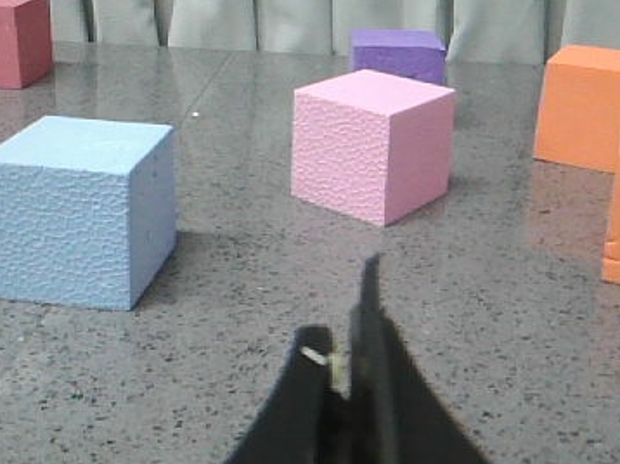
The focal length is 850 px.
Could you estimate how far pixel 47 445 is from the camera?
0.271 meters

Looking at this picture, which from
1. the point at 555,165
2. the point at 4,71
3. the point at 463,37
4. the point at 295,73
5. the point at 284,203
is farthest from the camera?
the point at 463,37

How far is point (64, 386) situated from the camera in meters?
0.300

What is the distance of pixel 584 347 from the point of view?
32.9 centimetres

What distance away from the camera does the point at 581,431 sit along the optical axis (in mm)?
283

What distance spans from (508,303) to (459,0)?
0.443m

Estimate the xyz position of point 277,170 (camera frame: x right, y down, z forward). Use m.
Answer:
(-0.018, -0.035, 0.488)

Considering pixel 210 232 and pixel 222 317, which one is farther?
pixel 210 232

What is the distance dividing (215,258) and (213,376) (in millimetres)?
91

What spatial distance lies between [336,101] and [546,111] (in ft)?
0.518

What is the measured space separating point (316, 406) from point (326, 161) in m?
0.345

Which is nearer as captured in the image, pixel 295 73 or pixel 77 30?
pixel 295 73

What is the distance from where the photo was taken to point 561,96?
499 mm

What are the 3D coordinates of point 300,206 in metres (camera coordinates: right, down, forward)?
(-0.005, -0.013, 0.442)

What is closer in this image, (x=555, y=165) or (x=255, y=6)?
(x=555, y=165)

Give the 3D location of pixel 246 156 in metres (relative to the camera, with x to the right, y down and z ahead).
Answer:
(-0.038, -0.045, 0.511)

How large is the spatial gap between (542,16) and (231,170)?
38.6 cm

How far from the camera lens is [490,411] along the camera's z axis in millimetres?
291

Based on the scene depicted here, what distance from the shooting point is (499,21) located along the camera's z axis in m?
0.736

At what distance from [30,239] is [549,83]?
1.025 feet

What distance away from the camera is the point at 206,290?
362mm

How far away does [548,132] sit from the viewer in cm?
51.1

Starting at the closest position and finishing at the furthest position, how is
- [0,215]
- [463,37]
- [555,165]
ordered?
[0,215] → [555,165] → [463,37]
